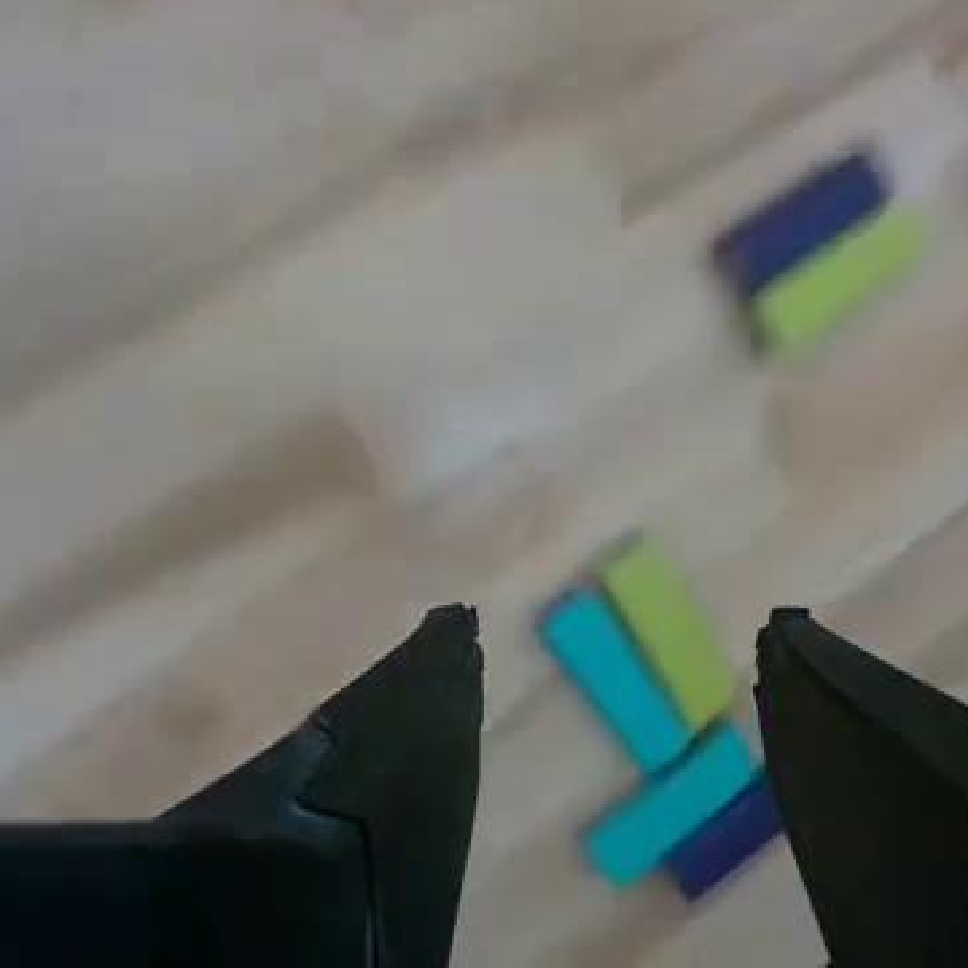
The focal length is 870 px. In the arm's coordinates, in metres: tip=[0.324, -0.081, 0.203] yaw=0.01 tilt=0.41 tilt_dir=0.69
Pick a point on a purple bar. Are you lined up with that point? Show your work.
Purple bar: pixel (740, 829)
Where the gripper would land: (381, 494)
Gap right in the picture ≈ 0.140 m
Gap up in the picture ≈ -0.140 m
Picture right, in the arm's axes = (cos(yaw), sin(yaw)) = (cos(0.01), sin(0.01)) = (1.000, 0.010)
Picture up, in the arm's axes = (-sin(yaw), cos(yaw)) = (-0.010, 1.000)
Move = gap right * picture right + gap up * picture up = 0.140 * (1.000, 0.010) + (-0.140) * (-0.010, 1.000) = (0.141, -0.139) m
New position = tip + move = (0.324, -0.081) + (0.141, -0.139) = (0.465, -0.220) m
Length of the move = sqrt(0.141^2 + (-0.139)^2) = 0.198 m
Lined up (within 0.02 m)? 0.198 >= 0.02, so no
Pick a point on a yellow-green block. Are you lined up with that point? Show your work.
Yellow-green block: pixel (662, 617)
Where the gripper would land: (381, 494)
Gap right in the picture ≈ 0.104 m
Gap up in the picture ≈ -0.050 m
Picture right, in the arm's axes = (cos(yaw), sin(yaw)) = (cos(0.01), sin(0.01)) = (1.000, 0.010)
Picture up, in the arm's axes = (-sin(yaw), cos(yaw)) = (-0.010, 1.000)
Move = gap right * picture right + gap up * picture up = 0.104 * (1.000, 0.010) + (-0.050) * (-0.010, 1.000) = (0.104, -0.049) m
New position = tip + move = (0.324, -0.081) + (0.104, -0.049) = (0.428, -0.130) m
Length of the move = sqrt(0.104^2 + (-0.049)^2) = 0.115 m
Lined up (within 0.02 m)? 0.115 >= 0.02, so no
